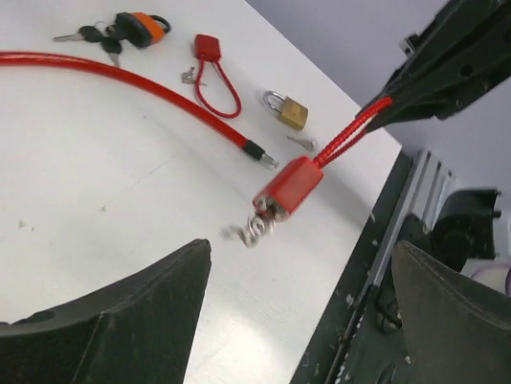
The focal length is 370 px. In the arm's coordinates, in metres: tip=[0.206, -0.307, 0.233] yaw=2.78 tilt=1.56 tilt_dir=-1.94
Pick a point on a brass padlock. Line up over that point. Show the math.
Brass padlock: pixel (292, 112)
Spot straight below the gripper: (150, 371)
Gap right in the image ≈ 0.102 m
Gap up in the image ≈ 0.368 m
Image right, in the arm's axes = (cos(yaw), sin(yaw)) = (cos(2.78), sin(2.78)) = (-0.935, 0.354)
Image up, in the arm's axes = (-sin(yaw), cos(yaw)) = (-0.354, -0.935)
Move = gap right × image right + gap up × image up = 0.102 × (-0.935, 0.354) + 0.368 × (-0.354, -0.935) = (-0.226, -0.308) m
New position = tip + move = (0.206, -0.307) + (-0.226, -0.308) = (-0.020, -0.615) m
Distance to move = √((-0.226)² + (-0.308)²) = 0.382 m
Lined up already (within 0.02 m)? 0.382 ≥ 0.02, so no
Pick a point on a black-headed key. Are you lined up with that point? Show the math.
Black-headed key: pixel (88, 33)
Spot straight below the gripper: (150, 371)
Gap right in the image ≈ -0.164 m
Gap up in the image ≈ 0.341 m
Image right, in the arm's axes = (cos(yaw), sin(yaw)) = (cos(2.78), sin(2.78)) = (-0.935, 0.354)
Image up, in the arm's axes = (-sin(yaw), cos(yaw)) = (-0.354, -0.935)
Move = gap right × image right + gap up × image up = -0.164 × (-0.935, 0.354) + 0.341 × (-0.354, -0.935) = (0.033, -0.377) m
New position = tip + move = (0.206, -0.307) + (0.033, -0.377) = (0.239, -0.684) m
Distance to move = √(0.033² + (-0.377)²) = 0.378 m
Lined up (within 0.02 m)? 0.378 ≥ 0.02, so no
